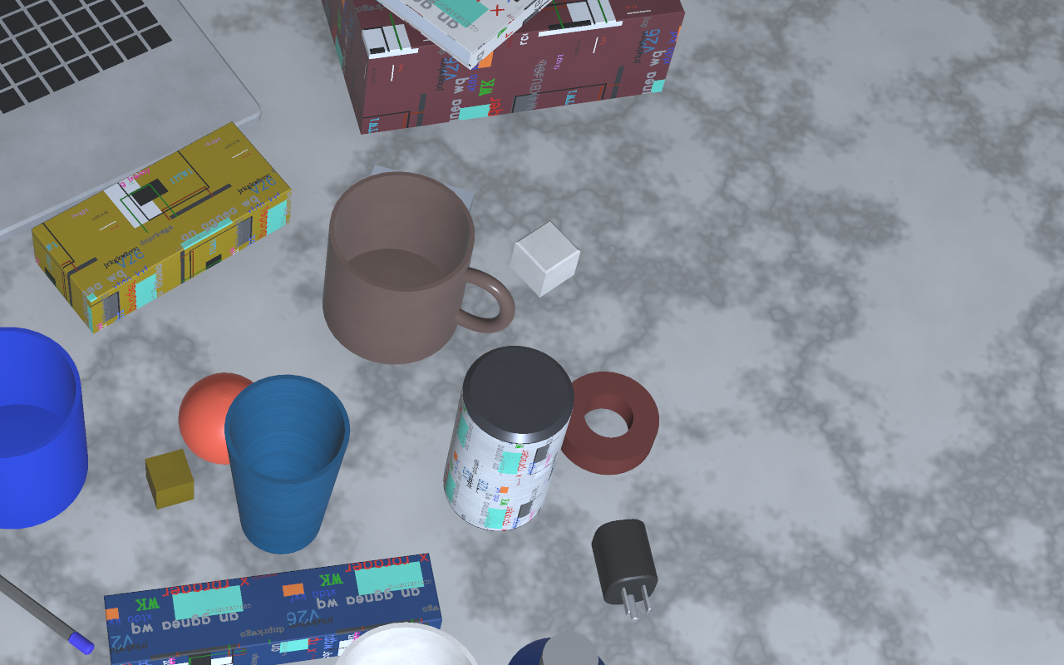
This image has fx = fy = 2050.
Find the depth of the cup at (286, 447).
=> It's roughly 1.25 m from the lens.
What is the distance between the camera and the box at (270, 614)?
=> About 1.20 m from the camera.
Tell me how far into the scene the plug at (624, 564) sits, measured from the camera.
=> 1.24 m, roughly.
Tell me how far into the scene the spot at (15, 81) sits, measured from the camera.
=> Its depth is about 1.40 m.
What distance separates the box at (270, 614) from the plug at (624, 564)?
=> Somewhere around 0.21 m.
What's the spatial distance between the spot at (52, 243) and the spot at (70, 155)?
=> roughly 0.09 m
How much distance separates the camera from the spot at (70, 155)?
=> The spot at (70, 155) sits about 1.37 m away.
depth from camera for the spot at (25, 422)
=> 1.27 m.
